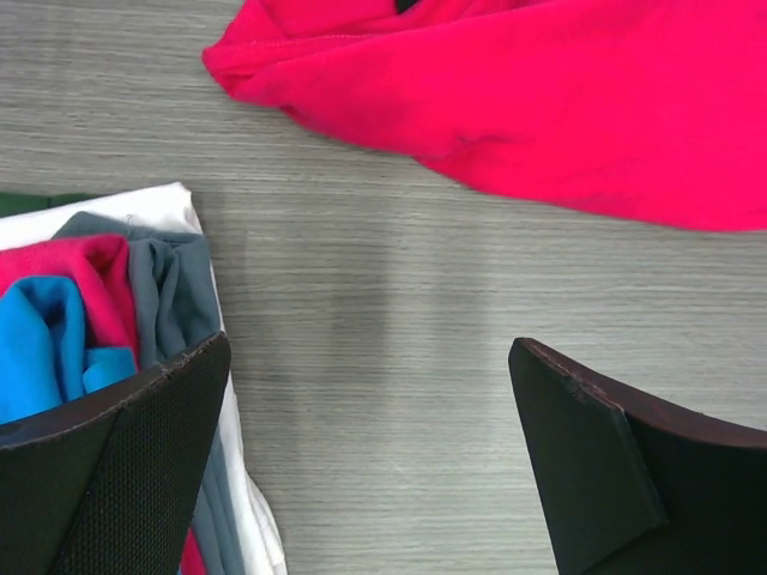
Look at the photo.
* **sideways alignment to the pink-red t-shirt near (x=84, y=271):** 10.2 cm to the left
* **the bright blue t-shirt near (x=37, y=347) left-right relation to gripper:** Left
